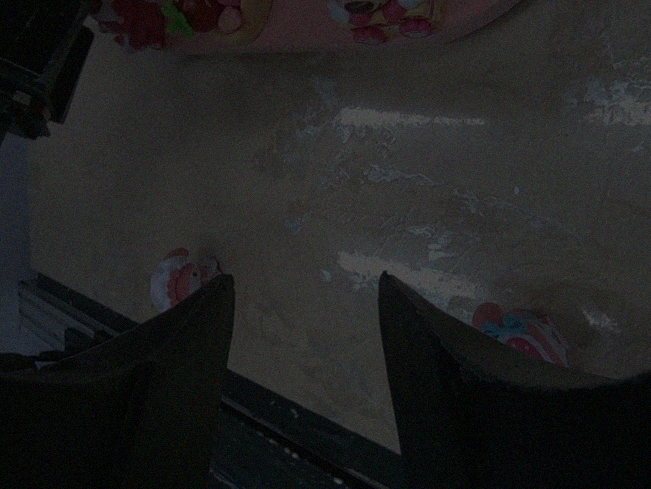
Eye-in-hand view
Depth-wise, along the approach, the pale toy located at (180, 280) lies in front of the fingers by 10.9 cm.
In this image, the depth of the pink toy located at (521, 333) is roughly 18.4 cm.
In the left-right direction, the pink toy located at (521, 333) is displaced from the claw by 9.3 cm right.
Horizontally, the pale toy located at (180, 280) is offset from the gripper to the left.
